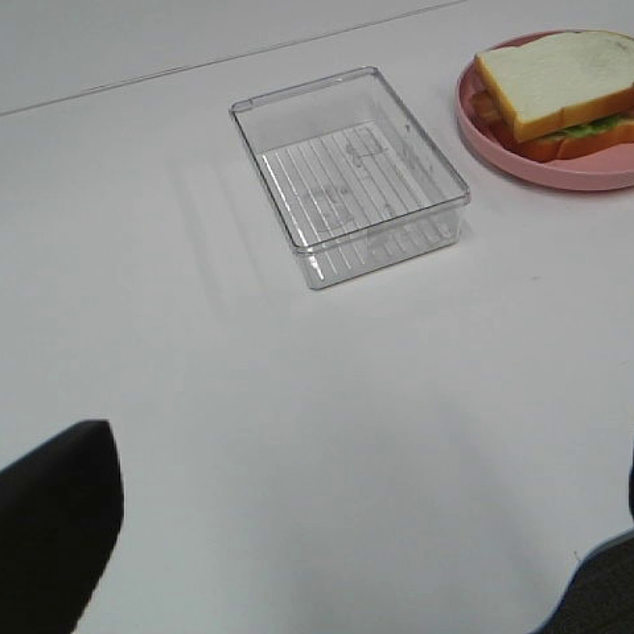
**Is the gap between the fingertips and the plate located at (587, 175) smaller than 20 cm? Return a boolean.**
false

